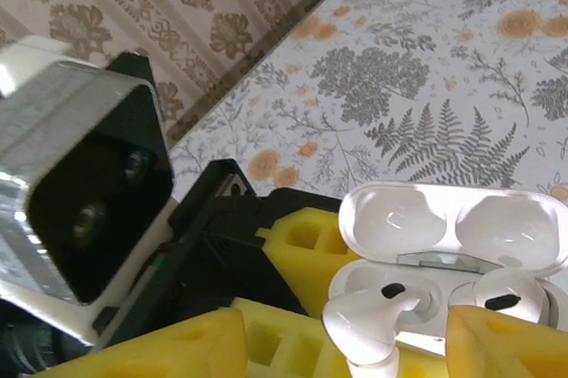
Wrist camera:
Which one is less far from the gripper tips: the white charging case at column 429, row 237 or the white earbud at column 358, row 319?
white earbud
